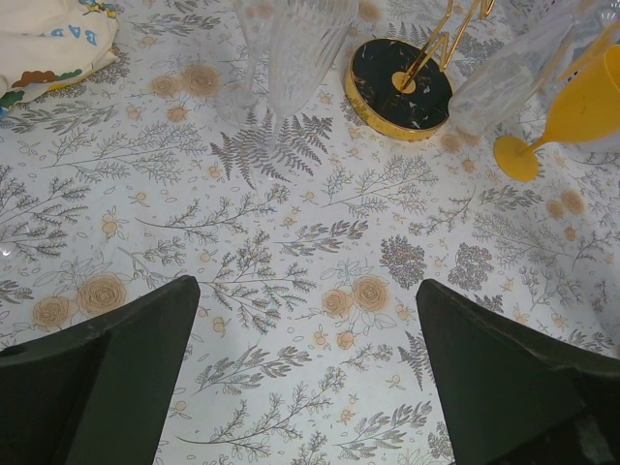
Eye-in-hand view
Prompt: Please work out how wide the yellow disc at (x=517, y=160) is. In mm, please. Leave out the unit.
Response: 76

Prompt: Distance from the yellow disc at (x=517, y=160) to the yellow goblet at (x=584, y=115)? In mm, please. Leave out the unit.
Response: 126

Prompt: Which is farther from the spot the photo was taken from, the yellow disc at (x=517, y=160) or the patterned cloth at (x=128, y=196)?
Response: yellow disc

